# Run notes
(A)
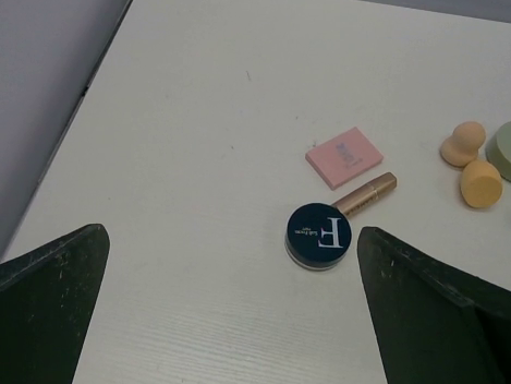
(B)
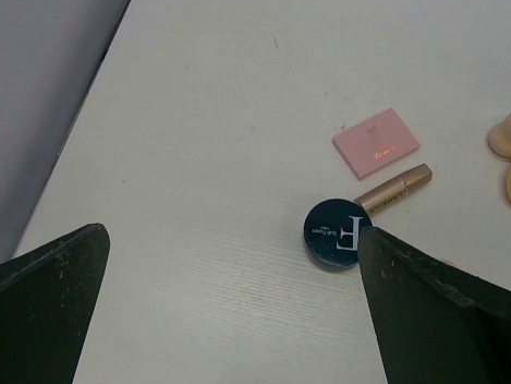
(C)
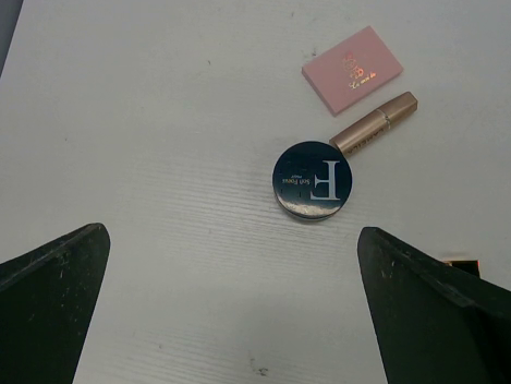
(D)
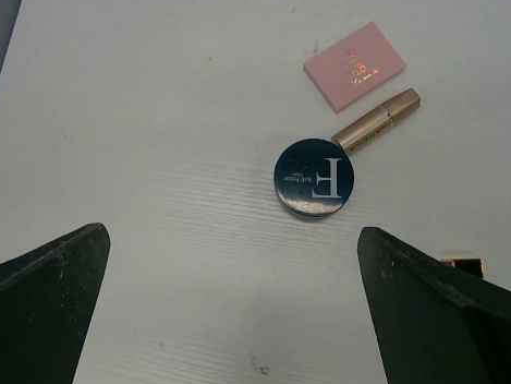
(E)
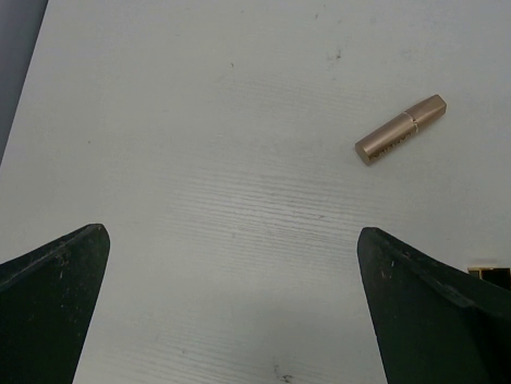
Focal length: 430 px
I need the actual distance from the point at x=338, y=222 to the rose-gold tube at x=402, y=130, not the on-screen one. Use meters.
roughly 0.091 m
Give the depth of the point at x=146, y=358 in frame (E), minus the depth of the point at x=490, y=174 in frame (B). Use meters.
-0.081 m
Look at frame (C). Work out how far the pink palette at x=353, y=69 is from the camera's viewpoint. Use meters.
roughly 0.372 m
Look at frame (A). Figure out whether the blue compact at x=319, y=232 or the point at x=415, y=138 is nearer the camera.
the blue compact at x=319, y=232
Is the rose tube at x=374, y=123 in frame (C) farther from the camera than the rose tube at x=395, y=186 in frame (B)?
no
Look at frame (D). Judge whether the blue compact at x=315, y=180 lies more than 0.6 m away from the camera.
no
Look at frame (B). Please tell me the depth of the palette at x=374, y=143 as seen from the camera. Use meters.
roughly 0.435 m
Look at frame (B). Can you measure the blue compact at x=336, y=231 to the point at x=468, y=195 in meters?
roughly 0.143 m
